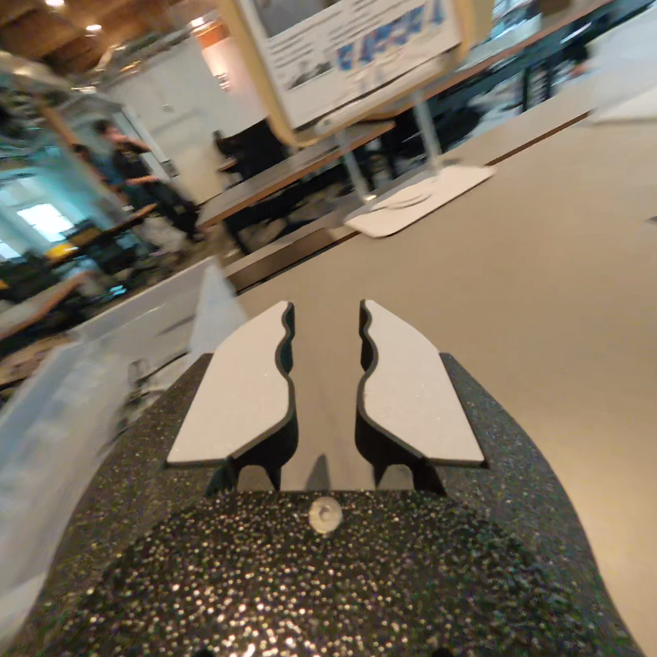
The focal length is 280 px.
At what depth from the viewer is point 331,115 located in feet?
1.38

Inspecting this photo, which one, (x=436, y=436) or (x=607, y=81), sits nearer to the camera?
(x=436, y=436)

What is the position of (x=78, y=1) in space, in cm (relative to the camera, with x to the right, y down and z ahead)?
(-373.7, -487.6, 411.5)

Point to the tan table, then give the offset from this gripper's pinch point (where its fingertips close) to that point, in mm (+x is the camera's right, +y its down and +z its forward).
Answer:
(498, 284), offset (166, -31, 126)

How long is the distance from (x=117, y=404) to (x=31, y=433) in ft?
0.30

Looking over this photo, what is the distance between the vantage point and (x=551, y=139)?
0.45 m

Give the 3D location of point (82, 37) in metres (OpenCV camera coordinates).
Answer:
(-4.153, -4.917, 4.663)

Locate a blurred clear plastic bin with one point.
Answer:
(106, 355)

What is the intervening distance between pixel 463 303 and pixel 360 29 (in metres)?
0.44

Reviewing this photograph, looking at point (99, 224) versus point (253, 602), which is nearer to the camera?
point (253, 602)

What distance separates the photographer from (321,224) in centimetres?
58.4

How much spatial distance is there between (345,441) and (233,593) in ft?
0.60

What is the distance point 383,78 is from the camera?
16.74 inches

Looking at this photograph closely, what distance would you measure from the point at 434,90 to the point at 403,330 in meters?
1.92

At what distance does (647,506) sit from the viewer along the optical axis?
0.13 meters

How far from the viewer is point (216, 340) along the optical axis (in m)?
0.28

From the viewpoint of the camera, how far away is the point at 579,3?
5.079 feet

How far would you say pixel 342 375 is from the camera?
10.44 inches

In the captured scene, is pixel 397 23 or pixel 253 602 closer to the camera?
pixel 253 602
